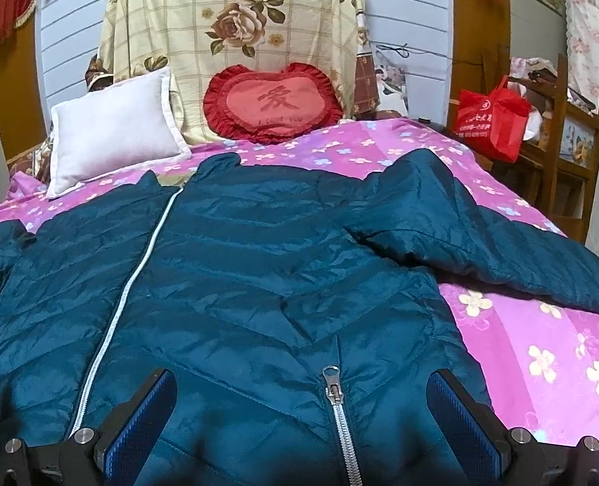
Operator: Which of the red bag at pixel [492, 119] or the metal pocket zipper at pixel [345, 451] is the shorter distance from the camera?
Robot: The metal pocket zipper
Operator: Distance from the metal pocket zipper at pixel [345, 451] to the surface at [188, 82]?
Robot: Roughly 1056 millimetres
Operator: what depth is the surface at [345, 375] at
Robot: Roughly 167 millimetres
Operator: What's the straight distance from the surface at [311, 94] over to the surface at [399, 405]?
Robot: Roughly 994 millimetres
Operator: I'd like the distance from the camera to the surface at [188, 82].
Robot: Roughly 849 millimetres
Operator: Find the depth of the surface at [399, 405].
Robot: Roughly 144 millimetres
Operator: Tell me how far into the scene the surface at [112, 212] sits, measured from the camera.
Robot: Roughly 376 millimetres
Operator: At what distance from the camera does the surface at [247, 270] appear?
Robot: Roughly 259 millimetres
